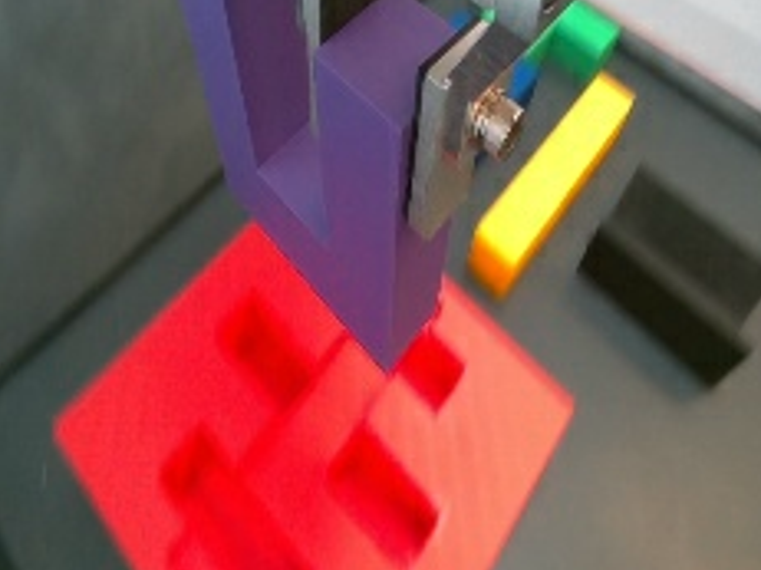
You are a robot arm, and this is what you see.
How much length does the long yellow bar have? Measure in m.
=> ~0.210 m
